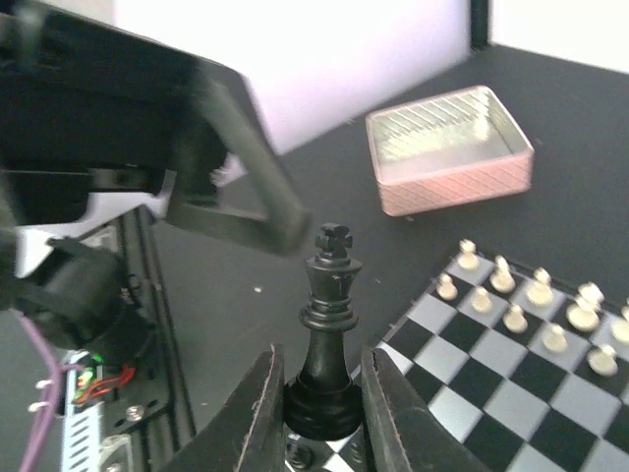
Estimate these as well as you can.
| farther of the black king located at x=329, y=296 and the spot at x=526, y=76 | spot at x=526, y=76 |
| depth of the board located at x=511, y=394 (millimeters) | 283 |
| the spot at x=194, y=147 z distance from camera (millimeters) | 146 |
